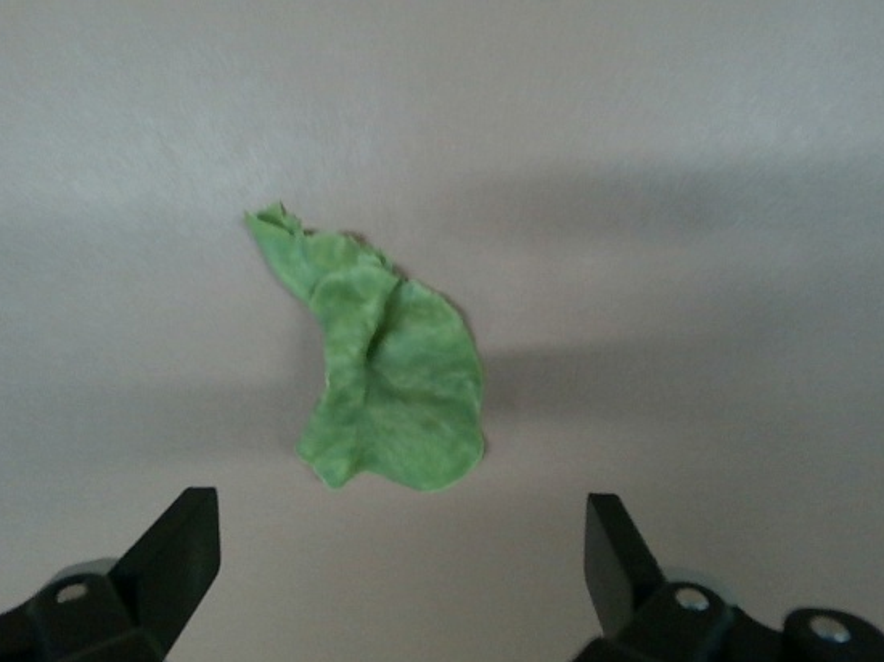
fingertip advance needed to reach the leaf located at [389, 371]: 113 mm
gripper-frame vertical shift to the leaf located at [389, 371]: 15 mm up
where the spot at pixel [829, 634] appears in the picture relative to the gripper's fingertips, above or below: below
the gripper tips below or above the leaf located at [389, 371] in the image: below
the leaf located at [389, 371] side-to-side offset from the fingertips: 13 mm left
